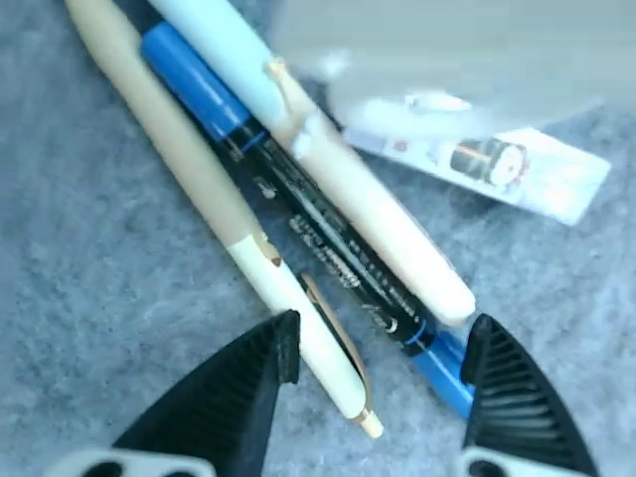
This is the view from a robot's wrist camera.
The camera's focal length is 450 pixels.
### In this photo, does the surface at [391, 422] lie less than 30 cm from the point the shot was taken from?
yes

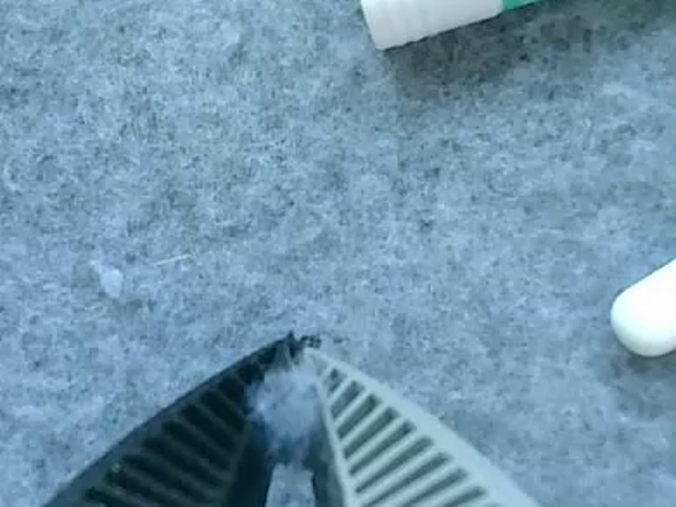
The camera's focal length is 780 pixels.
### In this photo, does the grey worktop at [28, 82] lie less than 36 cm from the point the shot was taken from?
yes

